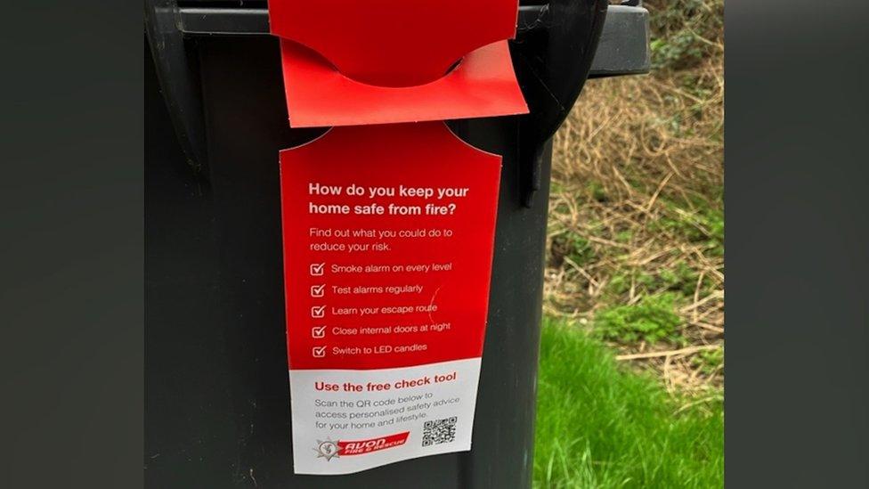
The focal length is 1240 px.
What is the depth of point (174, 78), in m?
0.783
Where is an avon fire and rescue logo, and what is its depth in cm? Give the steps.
Position in the image: (358, 445)
Edge pixels: (314, 451), (406, 439)
Span in pixels = √((406 - 314)² + (451 - 439)²) = 93 px
Real span ≈ 6.4 cm
Distance from the camera = focal length · real span / span in pixels = 1240 · 6.4 / 93 = 85.3 cm
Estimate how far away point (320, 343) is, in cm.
83.2
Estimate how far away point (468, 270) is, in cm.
85.1
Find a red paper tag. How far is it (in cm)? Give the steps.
Position in the image: (385, 290)
Edge pixels: (371, 467), (398, 125)
Span in pixels = √((398 - 371)² + (467 - 125)²) = 343 px
Real span ≈ 23.1 cm
Distance from the camera = focal length · real span / span in pixels = 1240 · 23.1 / 343 = 83.5 cm
